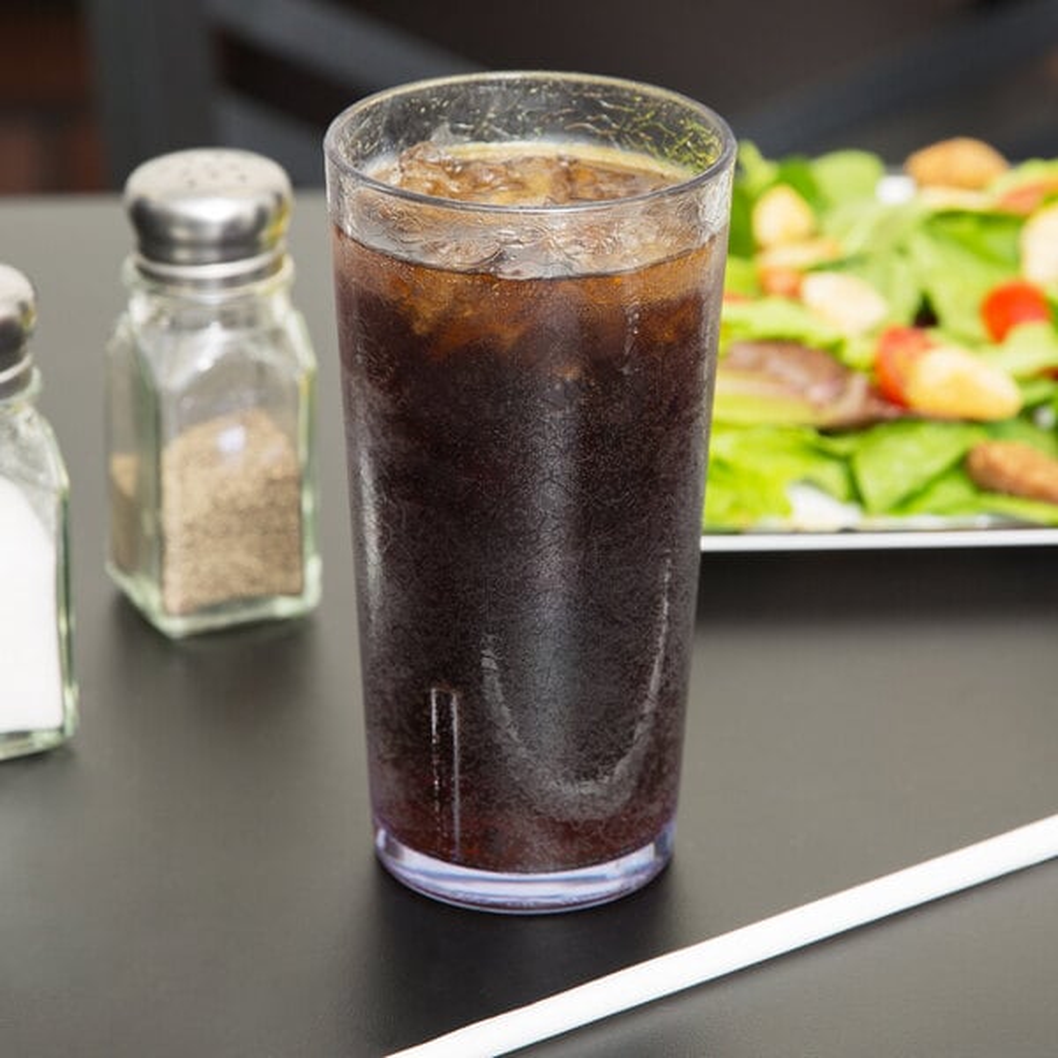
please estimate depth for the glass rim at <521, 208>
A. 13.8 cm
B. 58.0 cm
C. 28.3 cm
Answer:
B. 58.0 cm
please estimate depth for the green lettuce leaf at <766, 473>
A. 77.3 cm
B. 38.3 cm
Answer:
A. 77.3 cm
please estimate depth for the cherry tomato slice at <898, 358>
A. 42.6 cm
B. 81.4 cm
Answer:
B. 81.4 cm
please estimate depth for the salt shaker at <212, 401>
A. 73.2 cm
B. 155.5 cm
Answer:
A. 73.2 cm
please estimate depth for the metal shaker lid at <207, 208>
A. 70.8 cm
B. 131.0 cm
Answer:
A. 70.8 cm
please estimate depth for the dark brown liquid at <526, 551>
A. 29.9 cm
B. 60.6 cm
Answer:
B. 60.6 cm
